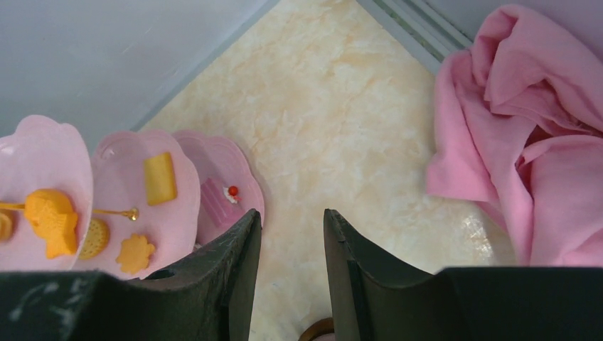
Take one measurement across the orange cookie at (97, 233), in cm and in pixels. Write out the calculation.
Physical span ≈ 4.3 cm
Endpoints: (90, 257), (102, 220)
Span in the image = sqrt((102 - 90)^2 + (257 - 220)^2) = 39 px
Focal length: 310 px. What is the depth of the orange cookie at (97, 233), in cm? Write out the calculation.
Distance from the camera = focal length * physical span / span in the image = 310 * 4.3 / 39 = 34.2 cm
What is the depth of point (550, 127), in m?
0.29
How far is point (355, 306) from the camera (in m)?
0.07
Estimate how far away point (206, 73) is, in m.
0.50
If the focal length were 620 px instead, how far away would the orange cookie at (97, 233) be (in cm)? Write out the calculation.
Distance from the camera = focal length * physical span / span in the image = 620 * 4.3 / 39 = 68.4 cm
